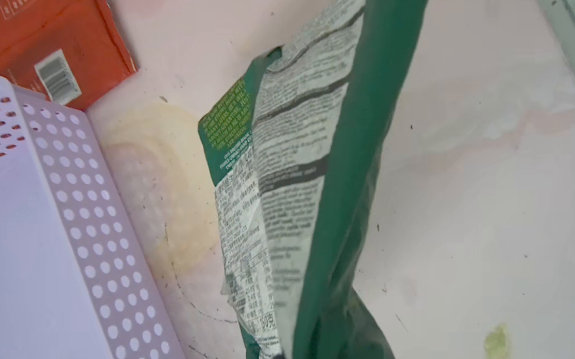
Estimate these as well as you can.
[request] camera to the point at [32, 71] distance pls
[reply] 0.366 metres, roughly.
[request] Which is nearer in depth, the point at [39, 346] or the point at [322, 104]?
[reply] The nearer one is the point at [322, 104].
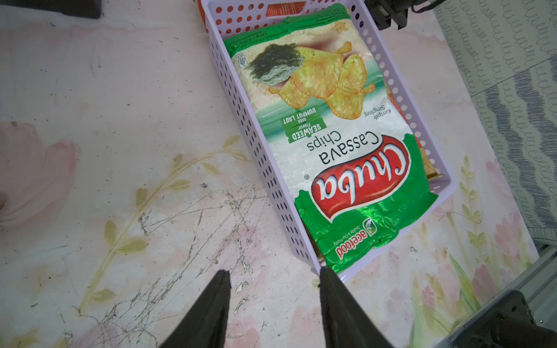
[request] camera to the point at [106, 78] distance pls
[reply] 0.252 metres, roughly.
[request] Which is nearer in depth, the point at [154, 286] or the point at [482, 143]?
[reply] The nearer one is the point at [154, 286].
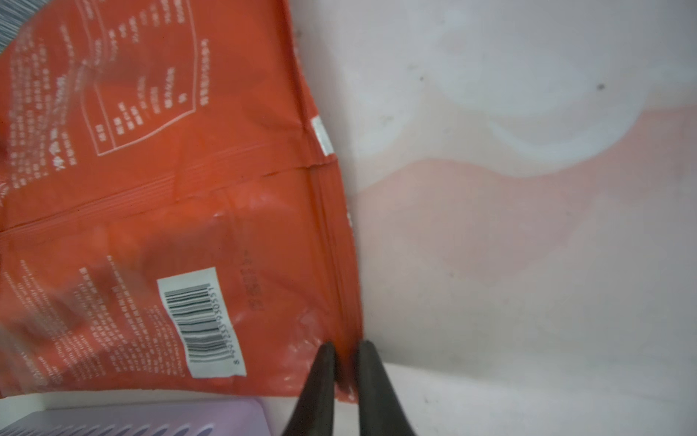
[request] camera to the point at [481, 143] distance pls
[reply] 0.077 metres, roughly.
[request] Which is nearer in depth, the point at [59, 319] or the point at [509, 237]?
[reply] The nearer one is the point at [509, 237].
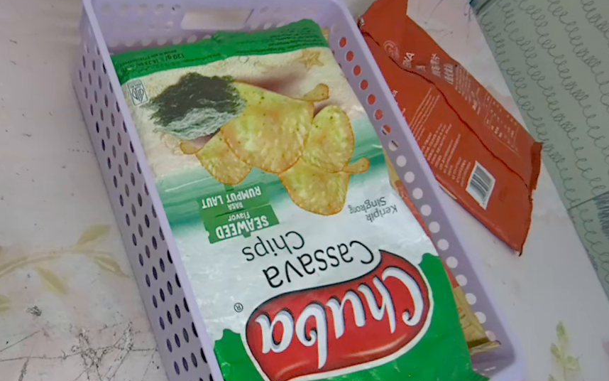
[request] camera to the point at [580, 291] distance pls
[reply] 0.668 metres, roughly.
[request] Which is nearer in depth, the point at [454, 166] or the point at [240, 172]?
[reply] The nearer one is the point at [240, 172].
